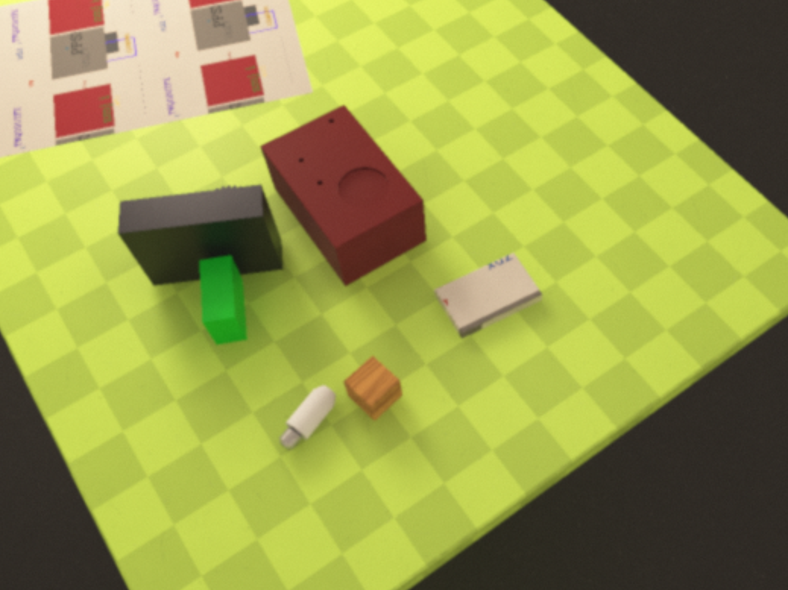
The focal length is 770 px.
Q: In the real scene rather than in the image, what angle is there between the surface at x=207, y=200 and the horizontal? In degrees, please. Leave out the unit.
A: 0
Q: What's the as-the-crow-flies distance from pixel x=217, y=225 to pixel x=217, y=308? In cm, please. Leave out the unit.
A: 6
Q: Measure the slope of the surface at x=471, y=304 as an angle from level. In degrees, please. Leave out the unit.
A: 0
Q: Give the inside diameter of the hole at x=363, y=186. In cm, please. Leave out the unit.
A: 4
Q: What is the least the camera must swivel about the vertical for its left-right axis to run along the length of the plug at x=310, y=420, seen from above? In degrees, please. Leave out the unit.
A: 54
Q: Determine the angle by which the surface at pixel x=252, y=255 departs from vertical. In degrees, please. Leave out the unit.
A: 0
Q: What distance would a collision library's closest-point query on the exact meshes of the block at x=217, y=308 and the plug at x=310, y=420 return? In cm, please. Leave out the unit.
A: 8
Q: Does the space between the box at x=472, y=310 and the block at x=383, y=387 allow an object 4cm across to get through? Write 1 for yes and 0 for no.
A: 1
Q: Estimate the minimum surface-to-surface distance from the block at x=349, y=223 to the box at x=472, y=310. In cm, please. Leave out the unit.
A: 5
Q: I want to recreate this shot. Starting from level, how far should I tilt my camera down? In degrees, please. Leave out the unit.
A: 59
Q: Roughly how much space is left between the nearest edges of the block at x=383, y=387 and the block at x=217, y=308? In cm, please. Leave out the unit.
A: 10
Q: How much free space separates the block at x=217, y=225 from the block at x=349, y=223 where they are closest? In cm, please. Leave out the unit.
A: 2
